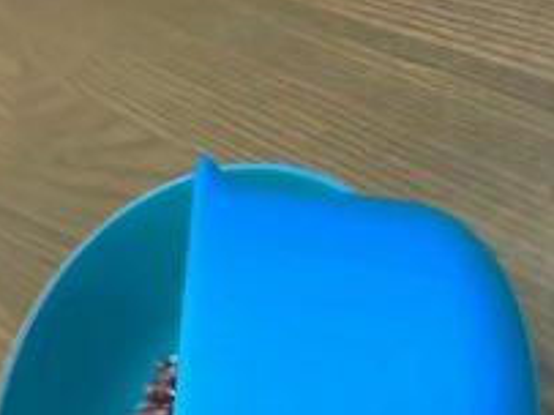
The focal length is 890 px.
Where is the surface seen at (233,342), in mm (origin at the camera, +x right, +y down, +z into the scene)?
(-5, 16, 104)

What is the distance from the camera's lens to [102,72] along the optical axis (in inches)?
19.54

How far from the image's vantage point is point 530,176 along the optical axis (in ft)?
1.122

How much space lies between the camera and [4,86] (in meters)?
0.541

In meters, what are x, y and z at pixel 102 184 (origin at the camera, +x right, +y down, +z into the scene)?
(-0.092, -0.012, 0.461)

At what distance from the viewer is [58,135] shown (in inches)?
19.49

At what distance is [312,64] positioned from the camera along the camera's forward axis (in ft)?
1.377

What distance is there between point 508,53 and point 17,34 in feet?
1.045

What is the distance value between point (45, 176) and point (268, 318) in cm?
40.1

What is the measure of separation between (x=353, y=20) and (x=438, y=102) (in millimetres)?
67

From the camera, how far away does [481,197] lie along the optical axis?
349mm

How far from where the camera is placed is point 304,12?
436 mm

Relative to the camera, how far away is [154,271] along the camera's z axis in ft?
1.025

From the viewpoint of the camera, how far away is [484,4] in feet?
1.260

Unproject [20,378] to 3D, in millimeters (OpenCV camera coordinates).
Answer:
(-89, 59, 296)
